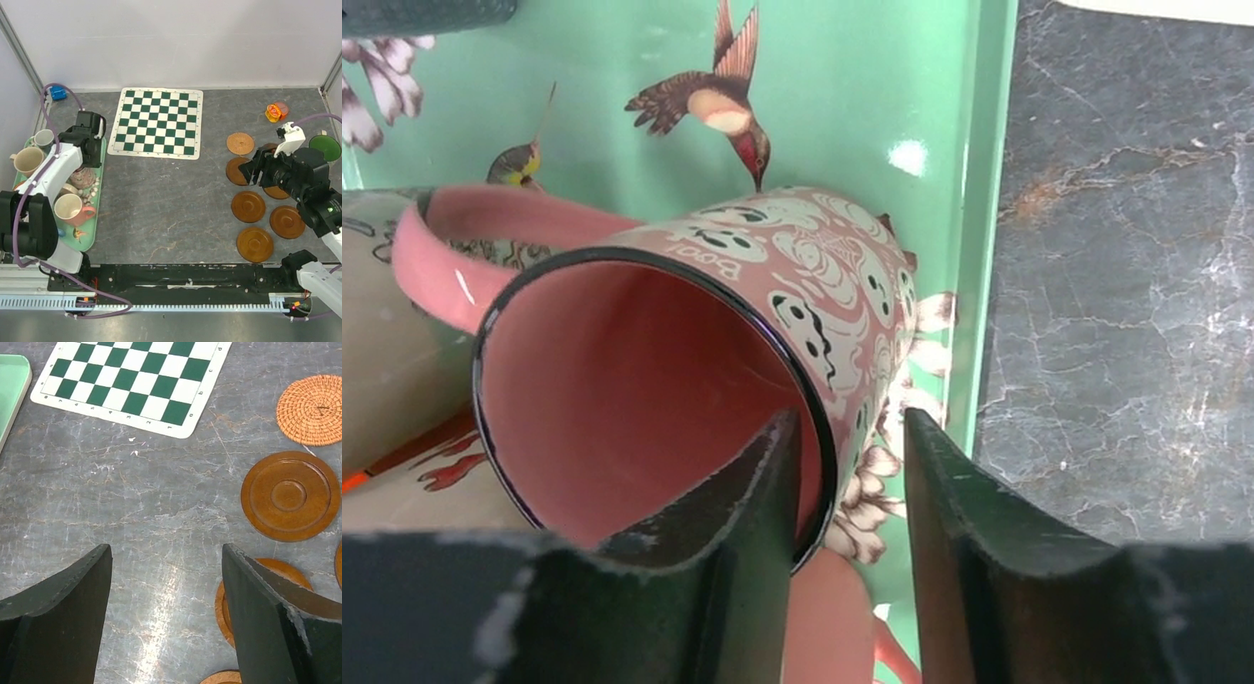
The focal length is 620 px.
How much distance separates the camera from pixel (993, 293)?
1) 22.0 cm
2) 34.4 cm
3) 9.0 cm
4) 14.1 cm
1
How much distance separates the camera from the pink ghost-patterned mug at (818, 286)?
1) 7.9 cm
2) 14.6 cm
2
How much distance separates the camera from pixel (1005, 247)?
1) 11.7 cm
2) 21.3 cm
2
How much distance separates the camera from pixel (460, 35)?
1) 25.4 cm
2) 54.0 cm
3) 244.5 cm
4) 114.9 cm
1
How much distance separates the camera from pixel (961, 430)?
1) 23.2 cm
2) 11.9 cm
1
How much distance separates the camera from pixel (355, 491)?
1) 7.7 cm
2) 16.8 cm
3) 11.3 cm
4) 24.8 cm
2
